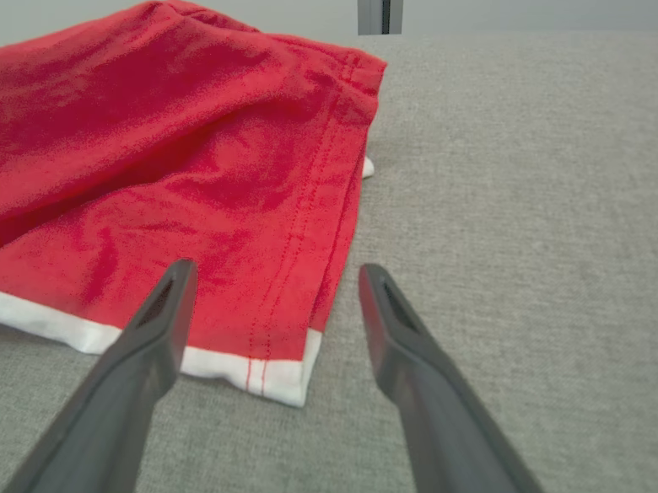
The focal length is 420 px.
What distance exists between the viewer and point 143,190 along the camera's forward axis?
0.494 feet

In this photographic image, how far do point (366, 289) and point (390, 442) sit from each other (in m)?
0.049

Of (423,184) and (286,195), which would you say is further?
(423,184)

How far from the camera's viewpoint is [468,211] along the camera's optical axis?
174 millimetres

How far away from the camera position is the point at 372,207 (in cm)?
17.8

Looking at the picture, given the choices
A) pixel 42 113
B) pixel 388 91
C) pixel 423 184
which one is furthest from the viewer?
pixel 388 91

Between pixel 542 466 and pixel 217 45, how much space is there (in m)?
0.164

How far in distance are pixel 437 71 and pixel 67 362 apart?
0.850ft

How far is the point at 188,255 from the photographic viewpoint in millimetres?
148

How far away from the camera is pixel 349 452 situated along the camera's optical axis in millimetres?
116

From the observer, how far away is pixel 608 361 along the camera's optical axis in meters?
0.128

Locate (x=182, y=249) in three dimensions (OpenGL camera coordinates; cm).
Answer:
(-5.5, -0.1, -14.9)

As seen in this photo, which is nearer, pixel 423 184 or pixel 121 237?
pixel 121 237

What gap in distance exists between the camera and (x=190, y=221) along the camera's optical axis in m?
0.151

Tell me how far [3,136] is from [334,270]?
135mm

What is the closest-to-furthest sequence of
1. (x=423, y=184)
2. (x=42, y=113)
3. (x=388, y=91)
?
(x=42, y=113), (x=423, y=184), (x=388, y=91)

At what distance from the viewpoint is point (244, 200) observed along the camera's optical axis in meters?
0.159

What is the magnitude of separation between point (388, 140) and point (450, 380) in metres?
0.158

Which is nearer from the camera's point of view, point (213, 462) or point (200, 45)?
point (213, 462)

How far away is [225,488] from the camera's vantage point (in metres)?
0.111

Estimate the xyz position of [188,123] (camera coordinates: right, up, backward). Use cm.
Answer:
(-5.2, 4.6, -14.7)

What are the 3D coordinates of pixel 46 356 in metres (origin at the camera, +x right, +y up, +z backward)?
(-0.104, -0.041, -0.140)

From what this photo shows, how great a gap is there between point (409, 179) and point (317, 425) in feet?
0.376
